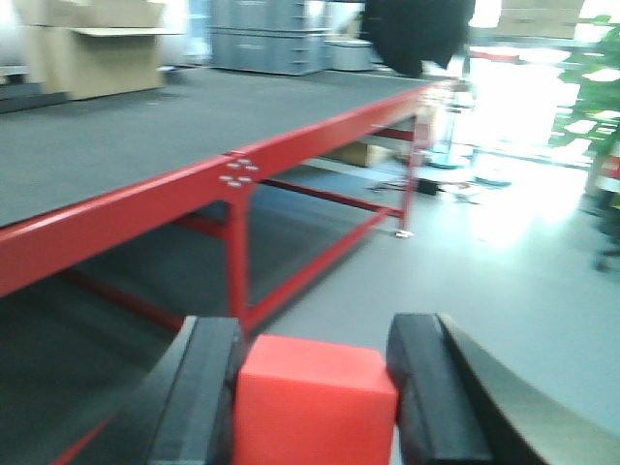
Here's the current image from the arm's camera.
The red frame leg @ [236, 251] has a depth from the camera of 131 centimeters.
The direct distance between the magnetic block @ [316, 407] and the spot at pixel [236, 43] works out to 230 centimeters.
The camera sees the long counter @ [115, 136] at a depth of 121 centimeters.
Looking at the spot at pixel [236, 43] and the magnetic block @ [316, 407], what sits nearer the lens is the magnetic block @ [316, 407].
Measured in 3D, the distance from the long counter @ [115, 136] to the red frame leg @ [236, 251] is 43 centimeters.
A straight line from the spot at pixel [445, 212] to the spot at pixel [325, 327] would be 131 centimeters long.
